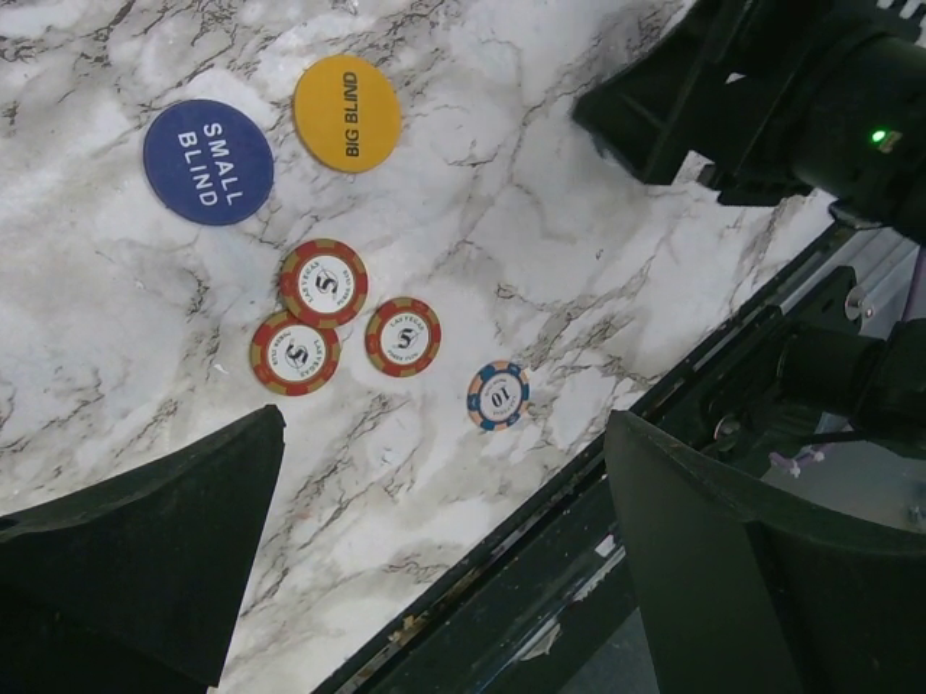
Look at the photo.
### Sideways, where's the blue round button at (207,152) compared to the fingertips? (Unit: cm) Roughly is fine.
Left: 10 cm.

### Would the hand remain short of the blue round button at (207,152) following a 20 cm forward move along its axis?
Nope.

